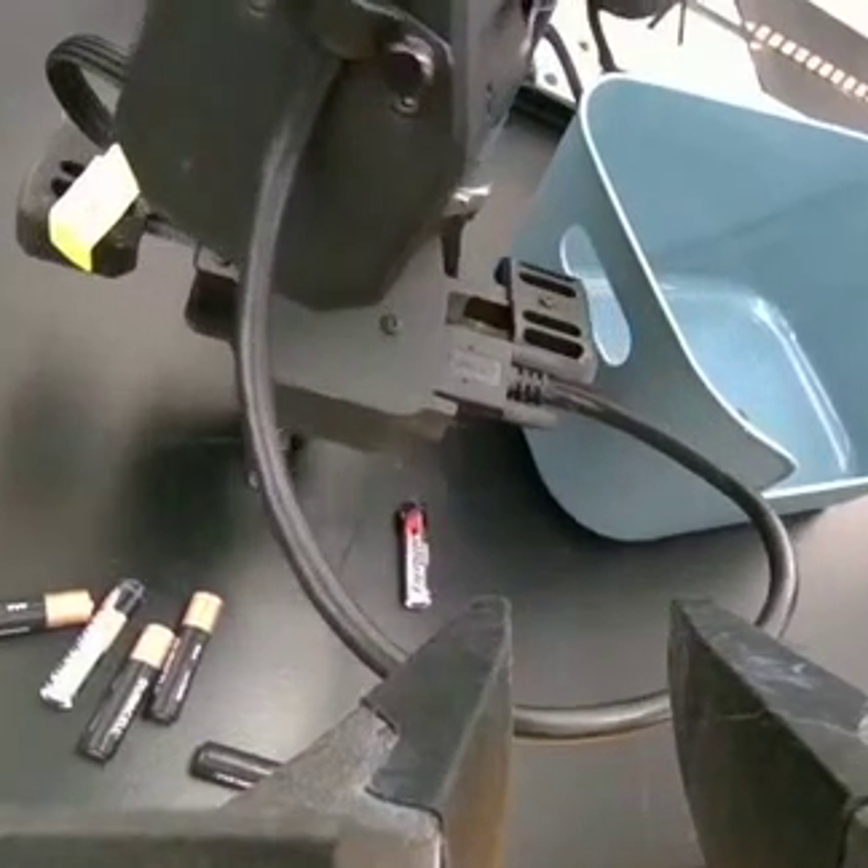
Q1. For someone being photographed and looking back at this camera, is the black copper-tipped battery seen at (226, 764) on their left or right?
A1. Right.

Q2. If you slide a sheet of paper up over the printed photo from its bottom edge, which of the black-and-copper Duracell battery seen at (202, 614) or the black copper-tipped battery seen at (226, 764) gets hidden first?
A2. The black copper-tipped battery.

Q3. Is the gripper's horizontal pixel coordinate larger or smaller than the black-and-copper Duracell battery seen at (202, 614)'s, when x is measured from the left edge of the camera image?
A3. Larger.

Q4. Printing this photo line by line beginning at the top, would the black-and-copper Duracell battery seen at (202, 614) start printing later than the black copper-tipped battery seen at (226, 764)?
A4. No.

